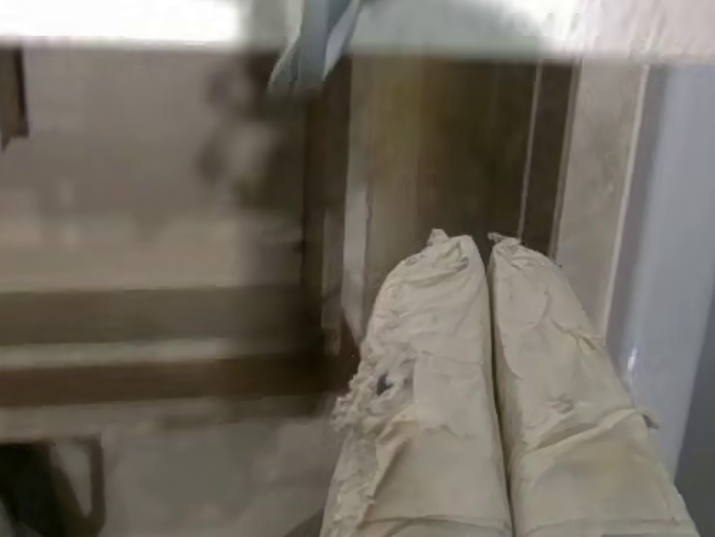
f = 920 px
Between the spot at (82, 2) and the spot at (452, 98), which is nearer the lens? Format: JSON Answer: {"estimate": "spot at (82, 2)"}
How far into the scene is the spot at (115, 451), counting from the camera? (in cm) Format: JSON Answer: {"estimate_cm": 123.8}
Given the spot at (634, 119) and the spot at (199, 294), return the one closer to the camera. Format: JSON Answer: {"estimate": "spot at (634, 119)"}
